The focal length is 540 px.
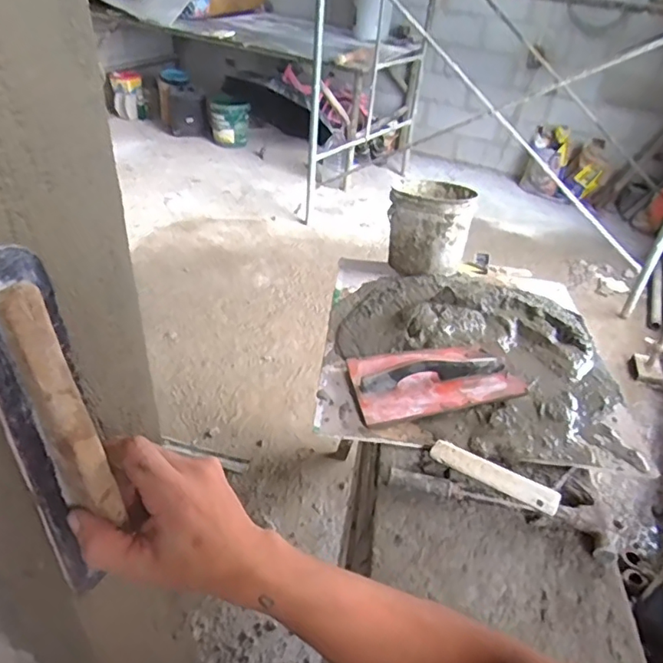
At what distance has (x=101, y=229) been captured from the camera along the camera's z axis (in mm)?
289

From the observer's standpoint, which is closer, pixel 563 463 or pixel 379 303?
pixel 563 463

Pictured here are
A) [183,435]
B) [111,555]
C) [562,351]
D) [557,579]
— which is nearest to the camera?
[111,555]

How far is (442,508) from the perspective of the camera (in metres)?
0.773

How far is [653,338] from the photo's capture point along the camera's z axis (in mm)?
2364

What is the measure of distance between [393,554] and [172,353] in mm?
1757

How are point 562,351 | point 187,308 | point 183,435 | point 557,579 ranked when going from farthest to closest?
point 187,308, point 183,435, point 562,351, point 557,579

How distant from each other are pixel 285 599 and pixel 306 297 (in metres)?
2.431

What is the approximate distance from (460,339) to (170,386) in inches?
53.31

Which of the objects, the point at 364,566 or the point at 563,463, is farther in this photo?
the point at 563,463

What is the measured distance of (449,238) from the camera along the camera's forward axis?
1.233 m

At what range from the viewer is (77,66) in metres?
0.245

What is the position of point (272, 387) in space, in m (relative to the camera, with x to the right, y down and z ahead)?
(-0.240, 0.226, 2.172)

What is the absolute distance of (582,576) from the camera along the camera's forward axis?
2.321 feet

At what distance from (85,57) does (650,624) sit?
1729 mm

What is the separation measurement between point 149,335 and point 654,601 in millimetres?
2020

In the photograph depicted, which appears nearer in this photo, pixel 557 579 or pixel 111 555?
pixel 111 555

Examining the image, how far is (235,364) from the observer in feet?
7.369

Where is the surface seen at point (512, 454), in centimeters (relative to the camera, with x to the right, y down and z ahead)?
(29.4, 20.1, 86.4)

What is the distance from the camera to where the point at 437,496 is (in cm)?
77.8

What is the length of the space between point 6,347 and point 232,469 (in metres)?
1.621

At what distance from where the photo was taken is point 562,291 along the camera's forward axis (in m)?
1.279

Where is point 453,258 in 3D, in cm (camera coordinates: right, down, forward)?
(29.0, -17.2, 127.9)
